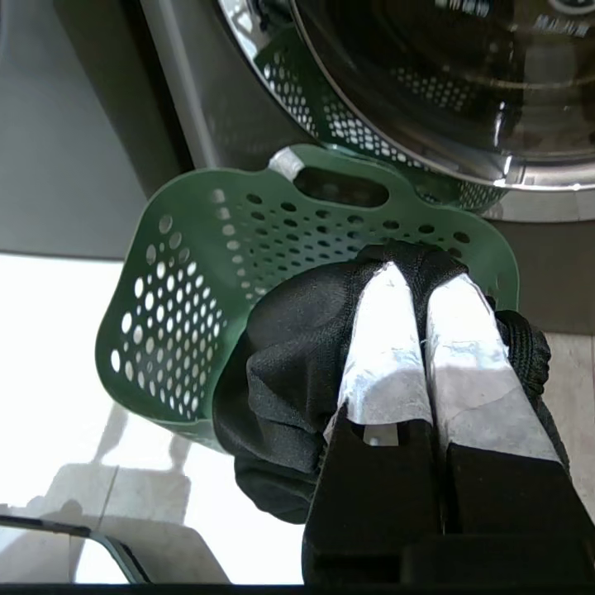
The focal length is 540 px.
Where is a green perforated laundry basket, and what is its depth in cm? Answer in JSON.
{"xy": [232, 232], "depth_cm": 64.3}
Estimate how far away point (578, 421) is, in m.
0.789
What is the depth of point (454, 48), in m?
0.420
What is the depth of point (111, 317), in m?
0.490
